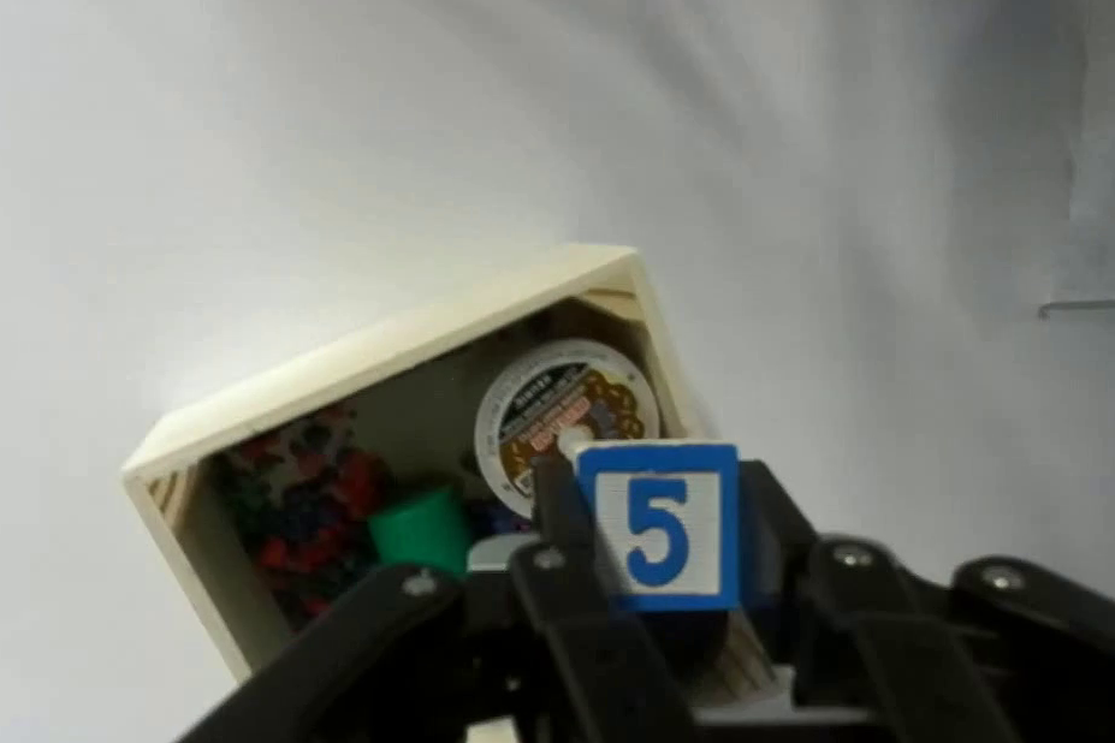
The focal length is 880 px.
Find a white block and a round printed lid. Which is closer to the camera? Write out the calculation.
White block: pixel (658, 548), depth ≈ 15.9 cm
Round printed lid: pixel (583, 398), depth ≈ 22.3 cm
Depths: 15.9 < 22.3
Closer: white block
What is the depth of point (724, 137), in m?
0.27
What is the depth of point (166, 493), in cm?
19.6
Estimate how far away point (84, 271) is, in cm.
24.3
